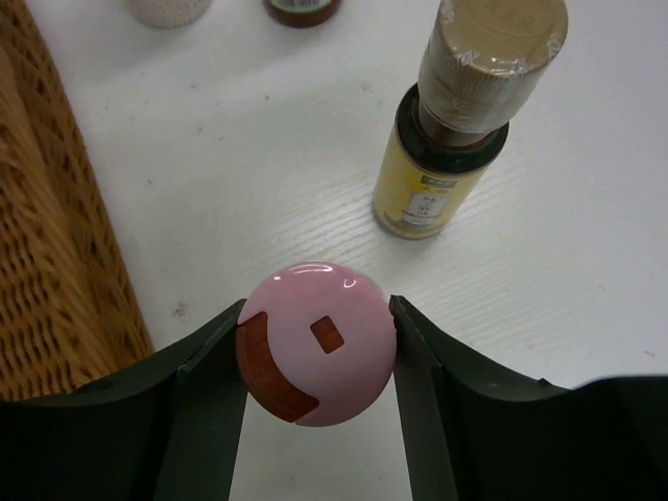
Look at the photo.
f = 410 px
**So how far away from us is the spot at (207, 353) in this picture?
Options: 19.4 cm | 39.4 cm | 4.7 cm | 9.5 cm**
9.5 cm

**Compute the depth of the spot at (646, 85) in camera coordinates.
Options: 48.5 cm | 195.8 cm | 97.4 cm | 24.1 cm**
24.1 cm

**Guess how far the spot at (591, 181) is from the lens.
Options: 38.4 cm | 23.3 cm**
23.3 cm

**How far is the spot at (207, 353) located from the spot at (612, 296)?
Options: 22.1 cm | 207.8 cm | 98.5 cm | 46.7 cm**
22.1 cm

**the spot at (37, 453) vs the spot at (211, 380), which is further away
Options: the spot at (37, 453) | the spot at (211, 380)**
the spot at (211, 380)

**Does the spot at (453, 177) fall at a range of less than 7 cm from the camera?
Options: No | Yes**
No

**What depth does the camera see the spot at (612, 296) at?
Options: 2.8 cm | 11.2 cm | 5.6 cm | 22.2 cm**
22.2 cm

